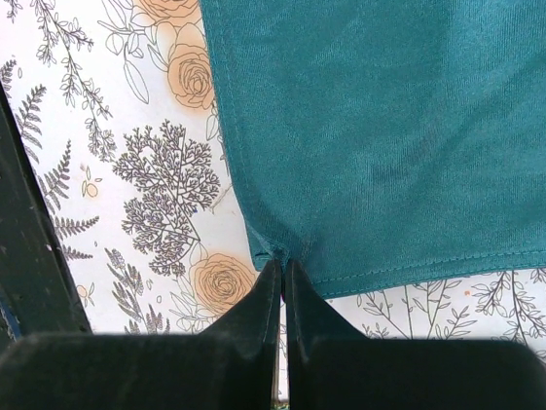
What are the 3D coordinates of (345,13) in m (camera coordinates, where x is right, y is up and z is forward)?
(0.027, 0.070, 0.140)

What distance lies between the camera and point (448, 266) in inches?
6.26

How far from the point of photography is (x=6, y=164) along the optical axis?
22.8cm

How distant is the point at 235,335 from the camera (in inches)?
2.99

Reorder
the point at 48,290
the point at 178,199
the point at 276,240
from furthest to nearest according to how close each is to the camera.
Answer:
1. the point at 48,290
2. the point at 178,199
3. the point at 276,240

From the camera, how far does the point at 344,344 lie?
0.033 meters

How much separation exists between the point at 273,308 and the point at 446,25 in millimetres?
113

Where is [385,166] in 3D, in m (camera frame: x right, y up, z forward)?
(0.046, 0.016, 0.153)

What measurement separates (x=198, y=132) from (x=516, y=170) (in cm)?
13.4

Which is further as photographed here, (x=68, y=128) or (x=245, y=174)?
(x=68, y=128)

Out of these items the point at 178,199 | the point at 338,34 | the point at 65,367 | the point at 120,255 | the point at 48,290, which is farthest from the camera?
the point at 48,290

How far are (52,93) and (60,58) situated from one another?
19 millimetres

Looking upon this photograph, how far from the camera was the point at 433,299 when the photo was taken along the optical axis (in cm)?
16.8

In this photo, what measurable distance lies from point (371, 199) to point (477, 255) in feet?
0.164

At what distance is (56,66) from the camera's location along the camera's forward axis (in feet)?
0.636

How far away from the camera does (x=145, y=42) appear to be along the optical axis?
0.572 ft

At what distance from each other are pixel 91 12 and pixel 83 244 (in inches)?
4.95

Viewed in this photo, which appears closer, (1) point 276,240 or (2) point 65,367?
(2) point 65,367

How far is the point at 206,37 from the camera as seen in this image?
0.160 m

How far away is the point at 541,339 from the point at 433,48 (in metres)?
0.130

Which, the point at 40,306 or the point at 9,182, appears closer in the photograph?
the point at 9,182

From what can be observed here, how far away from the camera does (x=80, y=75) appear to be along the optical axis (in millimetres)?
191

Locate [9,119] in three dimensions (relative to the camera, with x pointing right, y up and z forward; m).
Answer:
(-0.145, 0.047, 0.216)
